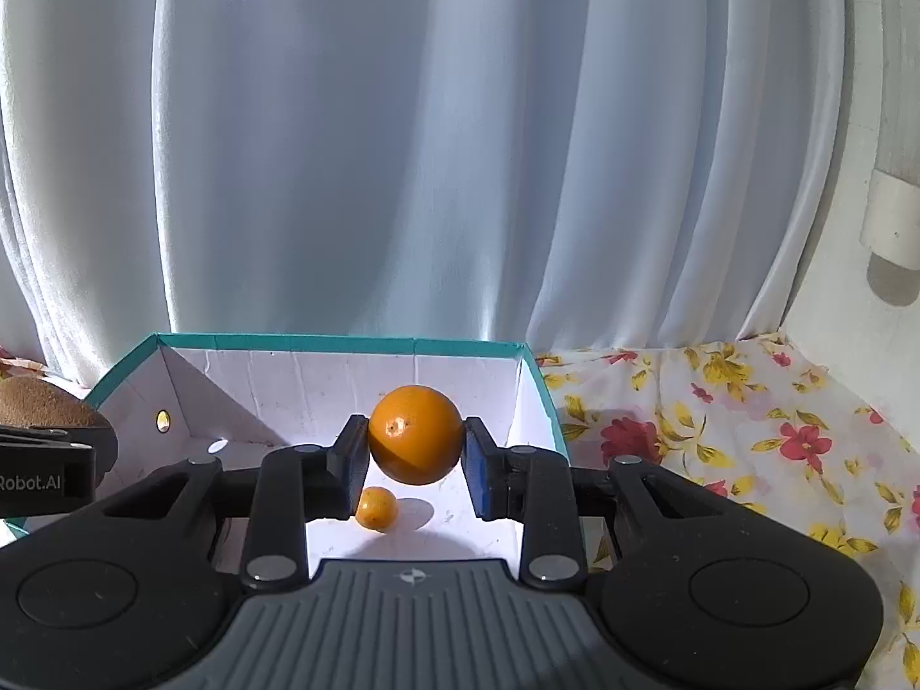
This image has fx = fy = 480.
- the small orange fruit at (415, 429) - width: 2.5 centimeters
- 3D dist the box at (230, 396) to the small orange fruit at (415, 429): 28.2 centimeters
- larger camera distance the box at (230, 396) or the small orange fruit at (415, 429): the box
